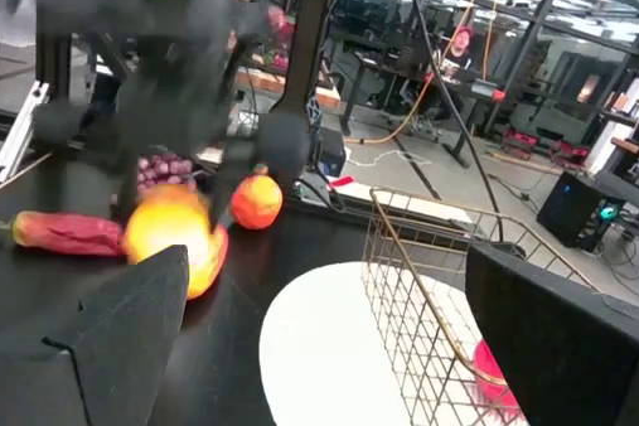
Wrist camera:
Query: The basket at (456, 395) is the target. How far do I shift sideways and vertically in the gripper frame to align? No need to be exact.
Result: right: 15 cm, down: 27 cm
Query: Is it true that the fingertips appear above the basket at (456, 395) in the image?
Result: yes
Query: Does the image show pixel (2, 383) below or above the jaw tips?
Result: below
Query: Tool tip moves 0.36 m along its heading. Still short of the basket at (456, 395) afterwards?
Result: no
